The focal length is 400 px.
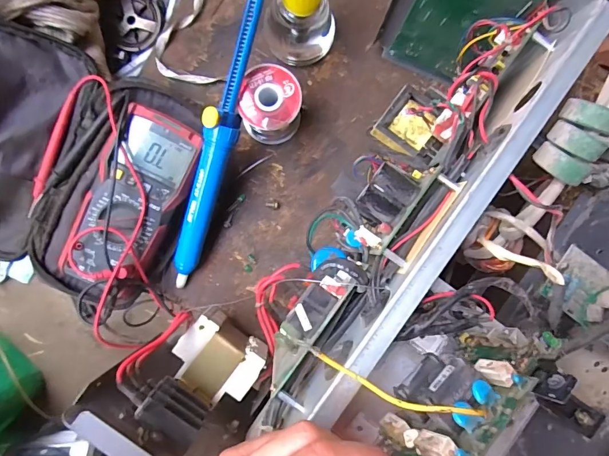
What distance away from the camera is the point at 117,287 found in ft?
1.279

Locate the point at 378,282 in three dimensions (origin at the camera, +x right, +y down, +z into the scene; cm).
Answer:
(4.9, 3.6, 26.4)

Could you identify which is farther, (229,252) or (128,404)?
(229,252)

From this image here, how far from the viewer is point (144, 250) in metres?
0.402

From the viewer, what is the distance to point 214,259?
1.461ft

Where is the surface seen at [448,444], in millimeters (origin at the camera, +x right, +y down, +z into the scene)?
(71, 107, 197)

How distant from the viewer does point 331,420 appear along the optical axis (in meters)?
0.243

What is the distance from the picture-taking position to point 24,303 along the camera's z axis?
1.217m

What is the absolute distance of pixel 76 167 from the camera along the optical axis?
40.7 centimetres

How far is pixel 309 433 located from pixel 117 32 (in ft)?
1.485

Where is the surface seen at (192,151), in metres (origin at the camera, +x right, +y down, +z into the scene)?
(-0.112, -0.076, 0.399)

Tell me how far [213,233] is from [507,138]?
305 millimetres

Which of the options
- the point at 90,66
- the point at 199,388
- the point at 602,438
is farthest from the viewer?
the point at 90,66

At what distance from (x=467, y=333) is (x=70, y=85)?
429mm

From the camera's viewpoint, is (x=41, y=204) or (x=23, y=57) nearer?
(x=23, y=57)

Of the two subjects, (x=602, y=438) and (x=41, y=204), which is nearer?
(x=602, y=438)

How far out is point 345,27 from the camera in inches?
18.21

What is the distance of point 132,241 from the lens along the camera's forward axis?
0.390 metres

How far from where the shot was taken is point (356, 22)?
1.517 feet

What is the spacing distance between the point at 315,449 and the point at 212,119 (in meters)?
0.282

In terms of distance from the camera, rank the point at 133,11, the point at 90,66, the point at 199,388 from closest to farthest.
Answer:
the point at 199,388, the point at 90,66, the point at 133,11

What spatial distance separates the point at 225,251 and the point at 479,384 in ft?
0.988

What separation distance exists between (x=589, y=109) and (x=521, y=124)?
0.058 m
